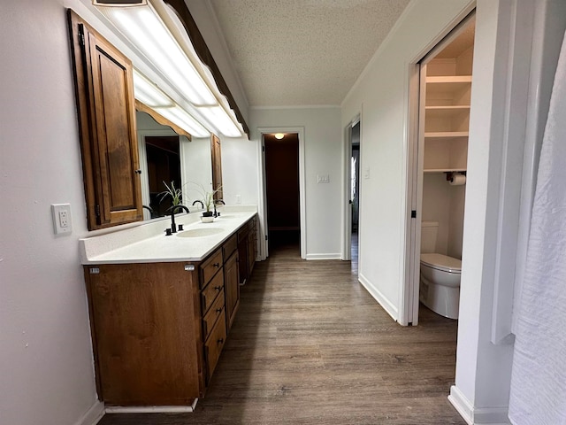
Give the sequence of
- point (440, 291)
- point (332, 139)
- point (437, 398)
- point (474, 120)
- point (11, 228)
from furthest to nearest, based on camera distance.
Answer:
point (332, 139) > point (440, 291) > point (437, 398) > point (474, 120) > point (11, 228)

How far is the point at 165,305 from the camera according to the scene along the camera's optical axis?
1.15m

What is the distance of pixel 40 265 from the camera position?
91 cm

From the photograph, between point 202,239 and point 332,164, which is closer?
point 202,239

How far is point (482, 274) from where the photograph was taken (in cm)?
103

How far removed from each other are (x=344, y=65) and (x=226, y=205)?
96.1 inches

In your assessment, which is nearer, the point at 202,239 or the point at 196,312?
the point at 196,312

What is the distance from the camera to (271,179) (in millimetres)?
6395

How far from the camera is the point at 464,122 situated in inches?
83.7

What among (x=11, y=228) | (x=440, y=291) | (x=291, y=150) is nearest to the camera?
(x=11, y=228)

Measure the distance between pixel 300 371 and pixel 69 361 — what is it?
4.01 feet

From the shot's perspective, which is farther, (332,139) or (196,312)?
(332,139)

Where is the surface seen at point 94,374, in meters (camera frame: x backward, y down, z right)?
(-1.17, 0.85, -0.99)

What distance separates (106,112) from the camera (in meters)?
1.22

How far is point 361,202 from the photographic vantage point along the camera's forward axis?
2.78 metres

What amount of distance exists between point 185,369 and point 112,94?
5.12 ft

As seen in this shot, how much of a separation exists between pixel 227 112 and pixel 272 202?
4299 mm

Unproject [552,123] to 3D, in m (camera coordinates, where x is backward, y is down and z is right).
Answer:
(-0.81, -0.32, 0.98)

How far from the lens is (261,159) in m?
3.58

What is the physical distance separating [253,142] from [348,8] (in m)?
2.20

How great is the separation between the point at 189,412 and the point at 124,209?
119 centimetres

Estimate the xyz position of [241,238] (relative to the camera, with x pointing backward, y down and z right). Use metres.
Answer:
(-2.53, 0.29, -0.46)

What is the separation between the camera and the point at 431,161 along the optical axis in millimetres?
2303
